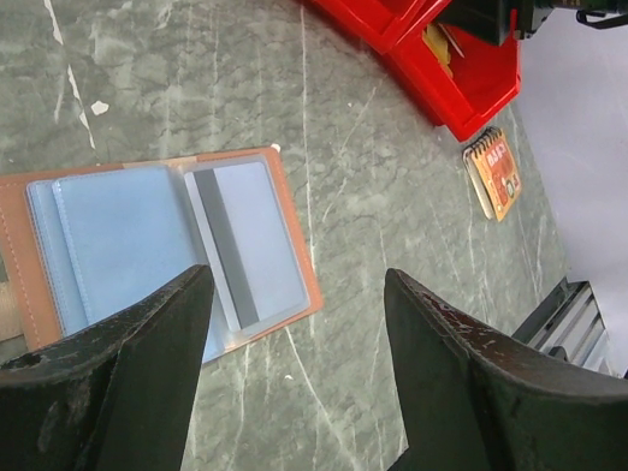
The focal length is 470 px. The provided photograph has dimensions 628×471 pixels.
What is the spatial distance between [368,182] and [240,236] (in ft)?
0.475

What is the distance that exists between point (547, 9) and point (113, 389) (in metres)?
0.430

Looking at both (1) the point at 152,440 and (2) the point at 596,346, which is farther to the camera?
(2) the point at 596,346

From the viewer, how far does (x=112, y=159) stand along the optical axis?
0.732ft

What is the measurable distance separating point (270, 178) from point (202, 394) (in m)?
0.125

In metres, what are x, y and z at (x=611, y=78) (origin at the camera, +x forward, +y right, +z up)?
(0.608, 0.386, 0.204)

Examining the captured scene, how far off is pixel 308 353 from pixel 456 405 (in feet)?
0.701

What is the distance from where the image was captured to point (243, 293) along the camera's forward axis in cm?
24.8

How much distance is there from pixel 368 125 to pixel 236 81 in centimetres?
13.0

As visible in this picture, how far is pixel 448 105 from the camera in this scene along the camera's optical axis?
0.415 meters

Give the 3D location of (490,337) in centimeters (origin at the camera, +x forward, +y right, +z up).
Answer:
(9.3, 3.4, -2.0)

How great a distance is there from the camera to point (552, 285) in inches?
23.52

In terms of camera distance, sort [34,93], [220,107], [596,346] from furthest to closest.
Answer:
[596,346], [220,107], [34,93]

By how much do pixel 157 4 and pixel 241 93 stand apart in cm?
6.8

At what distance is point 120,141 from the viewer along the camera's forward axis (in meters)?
0.228

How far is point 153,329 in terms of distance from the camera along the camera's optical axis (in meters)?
0.094

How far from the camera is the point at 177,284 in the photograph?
127 mm

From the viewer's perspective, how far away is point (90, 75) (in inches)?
8.80

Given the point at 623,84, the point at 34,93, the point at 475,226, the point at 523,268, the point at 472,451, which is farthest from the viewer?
the point at 623,84

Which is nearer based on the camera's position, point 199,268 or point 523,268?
point 199,268

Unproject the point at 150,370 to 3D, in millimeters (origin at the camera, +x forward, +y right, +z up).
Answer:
(89, -31, -26)

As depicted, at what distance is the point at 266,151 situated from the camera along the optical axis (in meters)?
0.286

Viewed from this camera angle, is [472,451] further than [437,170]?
No
